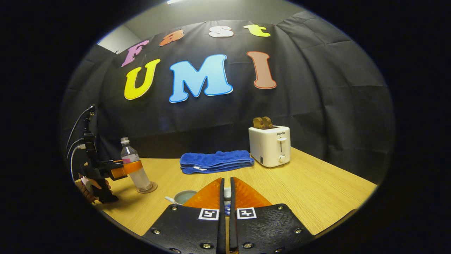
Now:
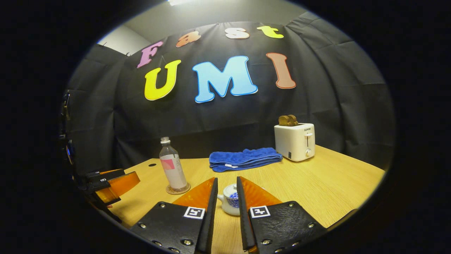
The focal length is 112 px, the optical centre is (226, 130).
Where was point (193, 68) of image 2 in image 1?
[171, 67]
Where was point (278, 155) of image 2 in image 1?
[249, 159]
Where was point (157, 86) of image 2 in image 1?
[135, 86]
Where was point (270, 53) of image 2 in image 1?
[252, 51]
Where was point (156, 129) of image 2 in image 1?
[133, 129]
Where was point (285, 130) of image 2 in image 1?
[257, 133]
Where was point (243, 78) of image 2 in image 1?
[219, 78]
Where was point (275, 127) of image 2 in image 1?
[249, 129]
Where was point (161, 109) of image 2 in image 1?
[138, 108]
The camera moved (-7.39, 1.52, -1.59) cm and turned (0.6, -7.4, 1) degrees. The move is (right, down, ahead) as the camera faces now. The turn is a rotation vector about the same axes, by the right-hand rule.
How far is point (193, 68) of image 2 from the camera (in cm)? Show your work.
Match in image 1: (171, 67)
Lens distortion: too large to triangulate
Estimated depth ≈ 64.5 cm
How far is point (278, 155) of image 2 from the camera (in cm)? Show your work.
Match in image 1: (249, 159)
Lens distortion: too large to triangulate
Estimated depth ≈ 44.7 cm
